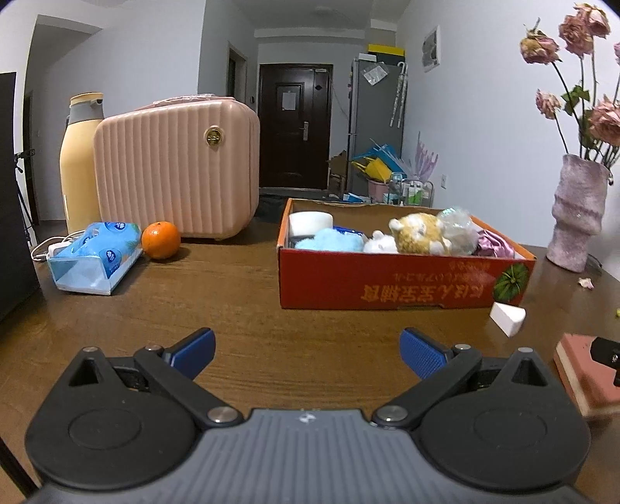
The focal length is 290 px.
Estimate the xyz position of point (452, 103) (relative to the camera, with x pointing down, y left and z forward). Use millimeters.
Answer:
(-991, -921, 1495)

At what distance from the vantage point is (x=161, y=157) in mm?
409

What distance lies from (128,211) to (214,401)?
50.0 cm

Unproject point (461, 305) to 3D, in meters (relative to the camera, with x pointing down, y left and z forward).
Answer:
(0.056, -0.186, 0.315)

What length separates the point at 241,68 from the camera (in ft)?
11.188

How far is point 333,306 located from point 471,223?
0.688 feet

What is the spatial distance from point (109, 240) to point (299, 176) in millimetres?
4626

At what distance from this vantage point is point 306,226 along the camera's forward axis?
371 mm

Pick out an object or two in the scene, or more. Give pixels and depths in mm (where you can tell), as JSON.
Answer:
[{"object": "white wedge sponge", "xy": [507, 315], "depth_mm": 268}, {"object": "blue tissue pack", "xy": [97, 259], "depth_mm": 285}, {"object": "pink ribbed case", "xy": [174, 174], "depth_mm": 421}, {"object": "yellow plush toy", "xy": [420, 235], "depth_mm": 283}, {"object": "yellow bottle", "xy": [79, 163], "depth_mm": 423}, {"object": "pink rectangular sponge", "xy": [581, 372]}]

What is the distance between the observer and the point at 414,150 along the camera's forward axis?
2333 millimetres

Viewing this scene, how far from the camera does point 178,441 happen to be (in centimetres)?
4.6

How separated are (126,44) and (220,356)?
3.404 meters

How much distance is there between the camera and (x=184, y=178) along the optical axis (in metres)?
0.424

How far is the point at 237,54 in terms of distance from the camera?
10.004 feet

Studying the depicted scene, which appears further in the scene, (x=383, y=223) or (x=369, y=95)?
(x=369, y=95)

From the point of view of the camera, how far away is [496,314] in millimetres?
288

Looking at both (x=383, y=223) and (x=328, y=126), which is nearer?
(x=383, y=223)

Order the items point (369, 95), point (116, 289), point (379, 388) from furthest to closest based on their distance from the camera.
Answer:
point (369, 95)
point (116, 289)
point (379, 388)
